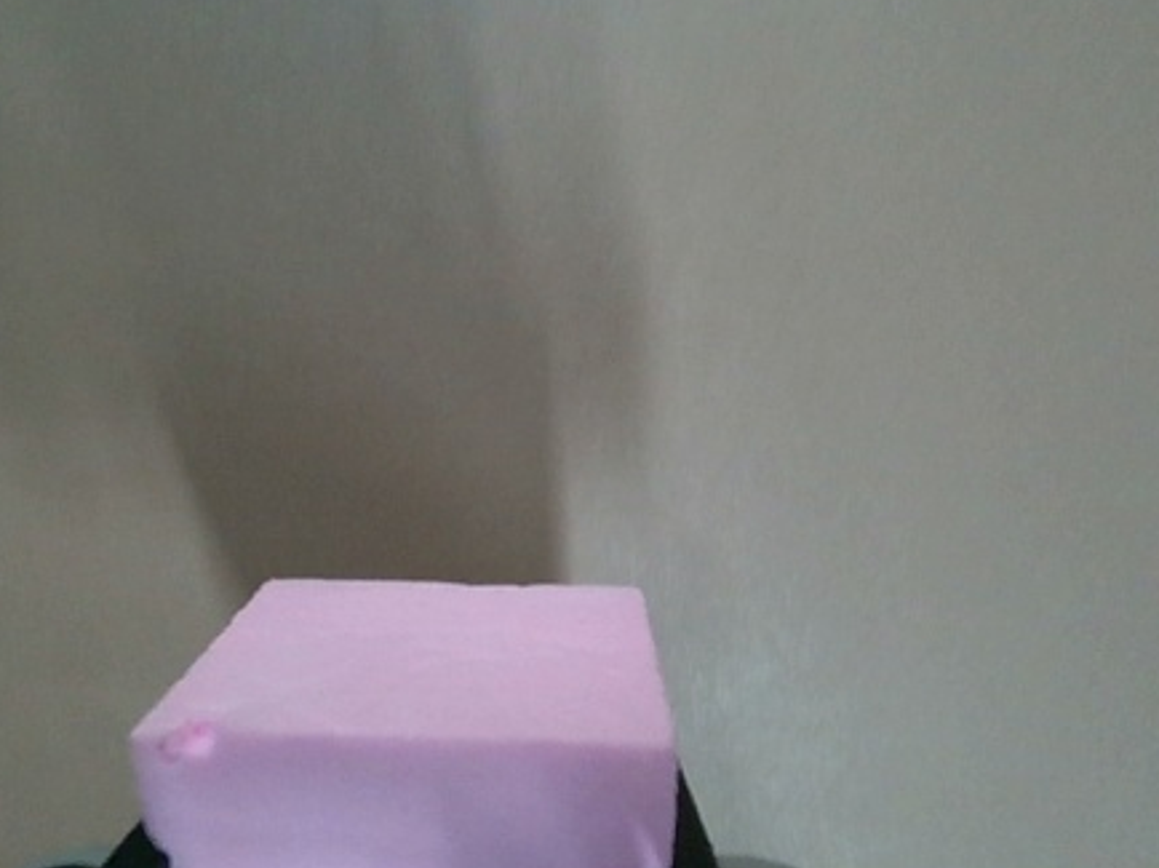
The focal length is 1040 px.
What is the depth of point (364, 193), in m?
0.208
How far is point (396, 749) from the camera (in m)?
0.115
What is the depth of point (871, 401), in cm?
21.7
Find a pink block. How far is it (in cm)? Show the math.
Location: (407, 786)
Edge pixels: (148, 823), (671, 823)
Apparent size = 671 − 148 = 523 px
Real size ≈ 6.0 cm
Depth = focal length × real size / apparent size = 1040 × 6.0 / 523 = 11.9 cm
